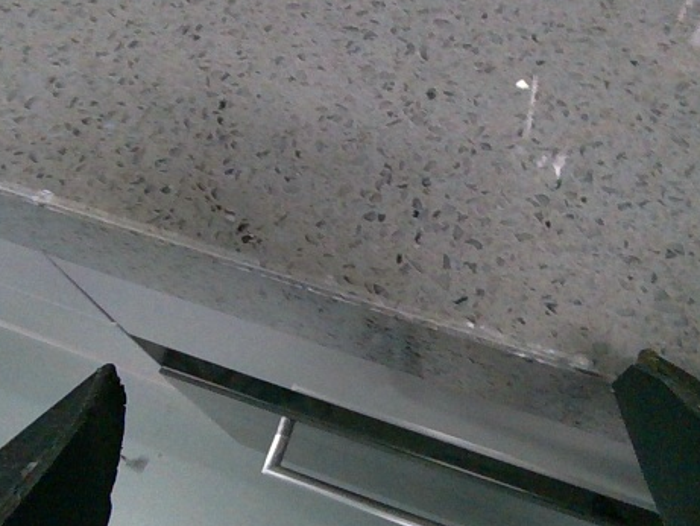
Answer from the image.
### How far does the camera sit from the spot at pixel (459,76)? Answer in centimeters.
15.4cm.

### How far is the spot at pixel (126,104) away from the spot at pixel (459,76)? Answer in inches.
3.3in.

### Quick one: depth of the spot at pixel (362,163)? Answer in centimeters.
14.2cm.

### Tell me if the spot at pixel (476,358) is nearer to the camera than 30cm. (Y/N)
Y.

